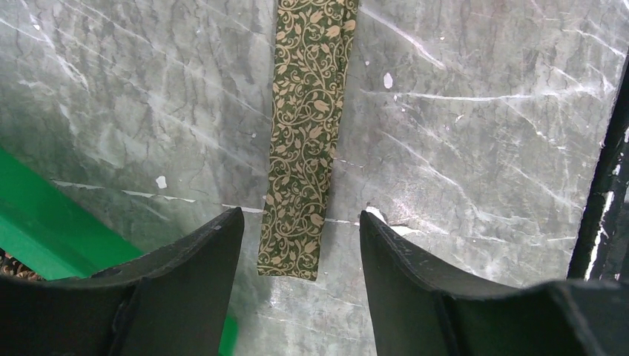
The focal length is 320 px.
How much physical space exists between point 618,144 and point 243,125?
0.222 m

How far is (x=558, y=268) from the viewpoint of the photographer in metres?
0.200

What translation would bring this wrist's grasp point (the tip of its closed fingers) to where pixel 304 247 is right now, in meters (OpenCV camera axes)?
(0.001, 0.018, 0.018)

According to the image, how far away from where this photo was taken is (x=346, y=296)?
0.198m

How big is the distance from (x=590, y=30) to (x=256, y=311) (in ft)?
0.836

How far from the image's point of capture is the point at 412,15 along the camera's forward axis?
17.6cm

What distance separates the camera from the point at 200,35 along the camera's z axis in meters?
0.175

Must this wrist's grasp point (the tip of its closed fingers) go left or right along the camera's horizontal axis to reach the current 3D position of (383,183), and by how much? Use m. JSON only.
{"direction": "right", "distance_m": 0.047}

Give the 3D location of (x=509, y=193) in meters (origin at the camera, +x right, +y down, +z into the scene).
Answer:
(0.119, 0.008, 0.192)

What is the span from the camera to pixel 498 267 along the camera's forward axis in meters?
0.198

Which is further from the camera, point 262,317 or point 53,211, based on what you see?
point 262,317

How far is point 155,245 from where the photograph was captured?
0.625 ft

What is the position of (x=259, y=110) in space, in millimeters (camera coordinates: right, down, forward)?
(-31, -39, 181)

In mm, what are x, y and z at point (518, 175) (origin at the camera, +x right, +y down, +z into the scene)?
(123, -3, 190)

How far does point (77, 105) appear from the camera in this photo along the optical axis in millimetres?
179

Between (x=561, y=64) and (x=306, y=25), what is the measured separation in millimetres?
147

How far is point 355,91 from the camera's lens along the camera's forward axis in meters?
0.181

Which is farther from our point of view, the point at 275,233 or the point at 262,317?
the point at 262,317

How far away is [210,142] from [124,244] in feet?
0.248

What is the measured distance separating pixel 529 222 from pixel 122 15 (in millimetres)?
265

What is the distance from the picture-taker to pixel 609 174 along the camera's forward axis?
19.2 cm

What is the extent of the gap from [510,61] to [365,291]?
16.0cm

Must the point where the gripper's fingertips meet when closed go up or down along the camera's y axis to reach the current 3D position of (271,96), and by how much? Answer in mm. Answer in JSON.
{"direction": "up", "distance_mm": 64}

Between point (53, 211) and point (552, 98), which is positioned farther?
point (552, 98)

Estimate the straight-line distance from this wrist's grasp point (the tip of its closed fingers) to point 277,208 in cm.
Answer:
2.8
